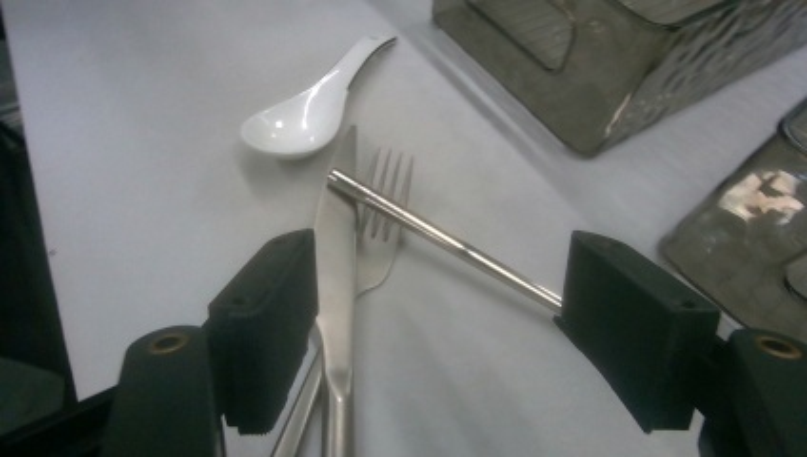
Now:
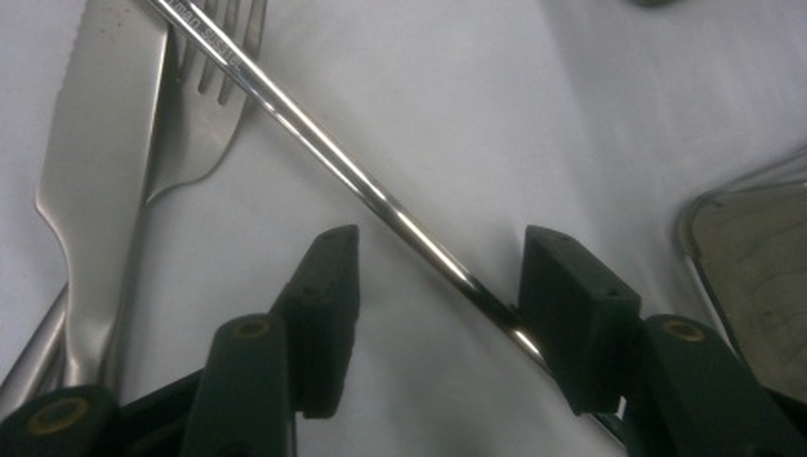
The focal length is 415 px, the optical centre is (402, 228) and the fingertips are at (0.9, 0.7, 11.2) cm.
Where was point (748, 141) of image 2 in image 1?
[672, 208]
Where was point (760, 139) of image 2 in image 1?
[678, 206]
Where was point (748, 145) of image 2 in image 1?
[674, 210]
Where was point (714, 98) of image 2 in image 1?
[643, 191]
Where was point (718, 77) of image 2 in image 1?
[639, 182]
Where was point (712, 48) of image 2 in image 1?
[630, 170]
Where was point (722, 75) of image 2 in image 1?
[641, 181]
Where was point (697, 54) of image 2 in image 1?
[623, 174]
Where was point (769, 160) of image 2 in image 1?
[687, 214]
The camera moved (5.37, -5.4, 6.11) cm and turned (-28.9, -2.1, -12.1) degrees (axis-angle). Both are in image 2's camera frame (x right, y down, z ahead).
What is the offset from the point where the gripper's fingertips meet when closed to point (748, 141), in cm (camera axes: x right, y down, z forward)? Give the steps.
Match in image 1: (672, 208)
Lens distortion: small
With the camera's turn undone = (672, 208) rotated by (28.9, 2.1, 12.1) degrees = (754, 45)
Shift in y = 45 - 141 = -96 px
Pixels from centre = 45 - 228 = -183 px
Depth = (focal length × move down - pixels from centre × move ahead) / shift = (415 × (-5.4) - (-183) × 6.11) / (-96) = (-2241 - (-1118.13)) / (-96) = -1122.87 / (-96) = 11.7 cm
Right of the camera ≈ 9.9 cm
Down from the camera ≈ -2.5 cm
From the fingertips = (right, down, depth) - fingertips = (9.9, -2.5, 11.7) - (0.9, 0.7, 11.2) = (9.0, -3.2, 0.5) cm
If I closed now, would that point be between the fingertips? no
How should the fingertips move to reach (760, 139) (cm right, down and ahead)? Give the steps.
Match in image 1: (678, 206)
Lens distortion: small
With the camera's turn undone = (678, 206) rotated by (28.9, 2.1, 12.1) degrees = (762, 44)
Shift in y = 44 - 139 = -95 px
Pixels from centre = 44 - 228 = -184 px
Depth = (focal length × move down - pixels from centre × move ahead) / shift = (415 × (-5.4) - (-184) × 6.11) / (-95) = (-2241 - (-1124.24)) / (-95) = -1116.76 / (-95) = 11.8 cm
Right of the camera = (x - centre x) × depth / focal length = (760 - 402) × 11.8 / 415 = 10.2 cm
Down from the camera = (y - centre y) × depth / focal length = (139 - 228) × 11.8 / 415 = -2.5 cm
From the fingertips = (right, down, depth) - fingertips = (10.2, -2.5, 11.8) - (0.9, 0.7, 11.2) = (9.3, -3.2, 0.6) cm
If I closed now, would that point be between the fingertips? no
